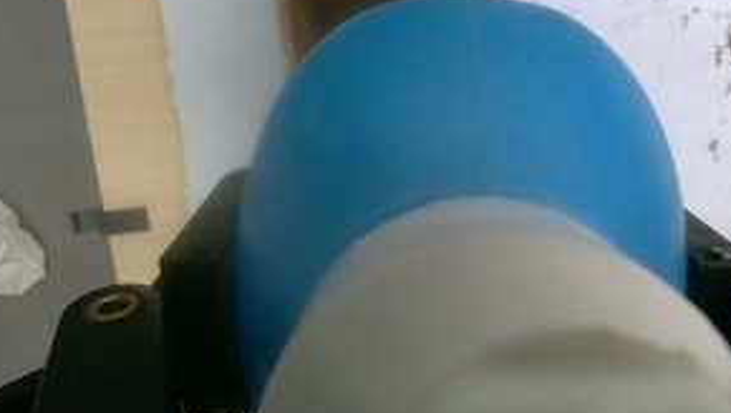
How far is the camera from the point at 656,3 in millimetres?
394

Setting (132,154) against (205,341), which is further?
(132,154)

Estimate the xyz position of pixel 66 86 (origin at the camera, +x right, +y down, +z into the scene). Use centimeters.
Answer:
(-61.3, -24.7, 112.2)

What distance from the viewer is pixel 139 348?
0.251 ft

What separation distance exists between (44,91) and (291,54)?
3.553 feet

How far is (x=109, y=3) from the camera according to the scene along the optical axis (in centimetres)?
44.0

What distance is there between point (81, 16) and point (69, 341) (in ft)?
1.475

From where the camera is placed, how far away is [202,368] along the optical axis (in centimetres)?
9.6

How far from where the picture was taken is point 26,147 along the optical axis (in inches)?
45.49

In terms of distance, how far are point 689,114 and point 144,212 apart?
44.8 centimetres

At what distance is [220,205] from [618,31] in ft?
1.268

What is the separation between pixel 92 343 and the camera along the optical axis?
0.255ft

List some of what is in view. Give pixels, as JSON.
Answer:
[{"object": "white cap", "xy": [510, 361]}, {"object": "bottle", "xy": [460, 134]}]

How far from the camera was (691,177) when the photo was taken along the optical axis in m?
0.418

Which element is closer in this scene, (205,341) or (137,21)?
(205,341)

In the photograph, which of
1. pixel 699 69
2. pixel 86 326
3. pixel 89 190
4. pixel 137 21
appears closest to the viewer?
pixel 86 326

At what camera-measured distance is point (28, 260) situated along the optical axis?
118.8 centimetres

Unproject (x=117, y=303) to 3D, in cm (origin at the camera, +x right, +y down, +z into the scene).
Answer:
(-3.9, 1.5, 8.8)
